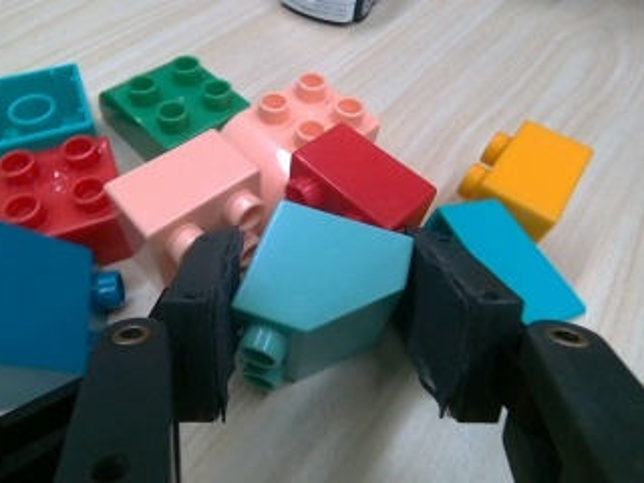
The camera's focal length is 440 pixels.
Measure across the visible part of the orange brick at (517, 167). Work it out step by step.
Physical size: about 2.8 cm
Endpoints: (486, 149), (569, 198)
Size in pixels = sqrt((569 - 486)^2 + (198 - 149)^2) = 96 px
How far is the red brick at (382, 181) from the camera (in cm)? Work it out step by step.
Physical size: about 3.6 cm
Endpoints: (294, 155), (433, 197)
Size in pixels = sqrt((433 - 294)^2 + (197 - 155)^2) = 145 px
Depth = focal length * physical size / size in pixels = 440 * 3.6 / 145 = 10.9 cm
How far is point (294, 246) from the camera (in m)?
0.09
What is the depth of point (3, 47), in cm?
18.2
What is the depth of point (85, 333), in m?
0.09
